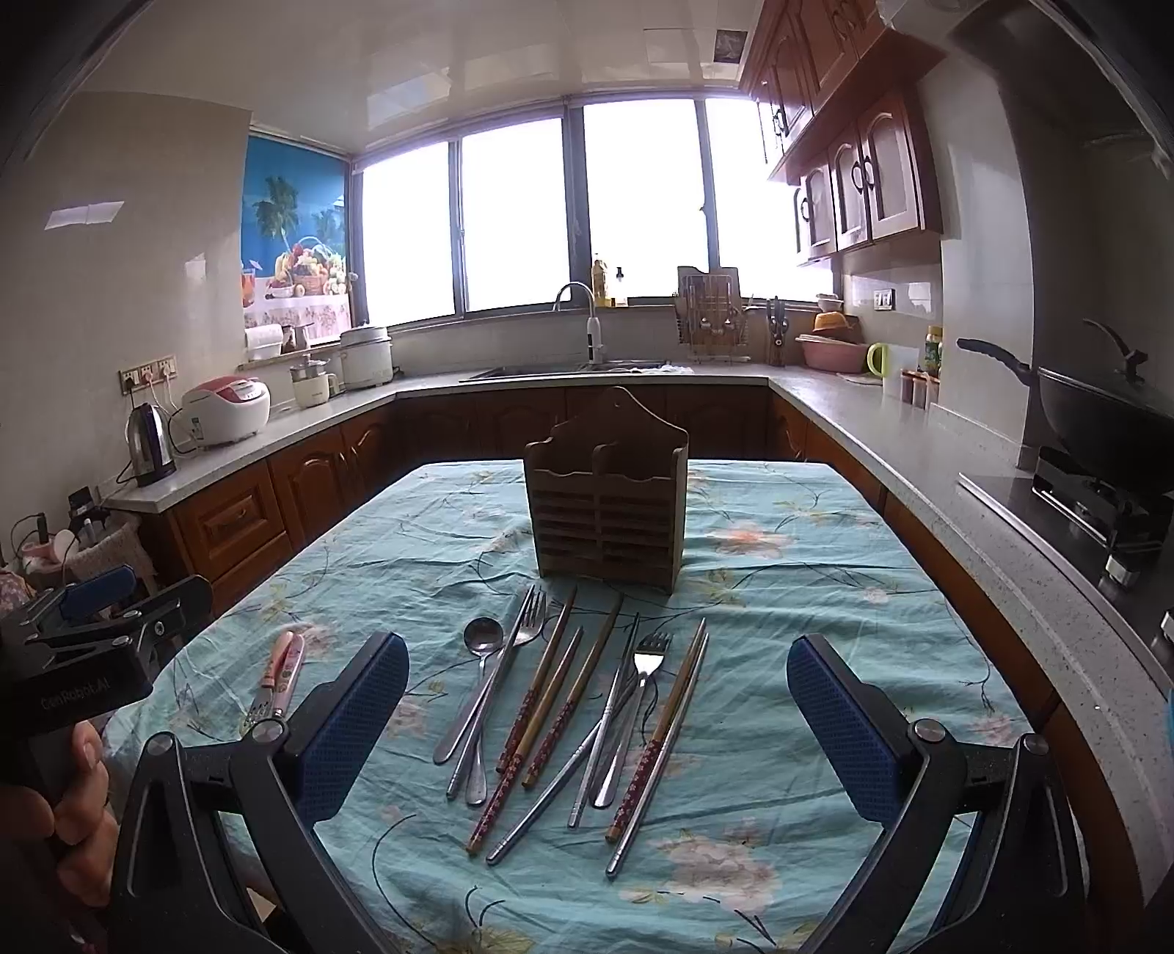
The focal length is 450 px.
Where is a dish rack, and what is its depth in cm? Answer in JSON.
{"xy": [605, 481], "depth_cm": 40.5}
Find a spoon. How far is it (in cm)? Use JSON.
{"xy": [483, 634], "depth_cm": 36.7}
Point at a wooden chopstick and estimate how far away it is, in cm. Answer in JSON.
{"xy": [605, 630], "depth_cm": 37.6}
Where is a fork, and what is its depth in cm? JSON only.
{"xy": [650, 650], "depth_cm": 35.1}
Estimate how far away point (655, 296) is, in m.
2.010
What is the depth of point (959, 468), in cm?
54.5
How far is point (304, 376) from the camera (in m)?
1.542
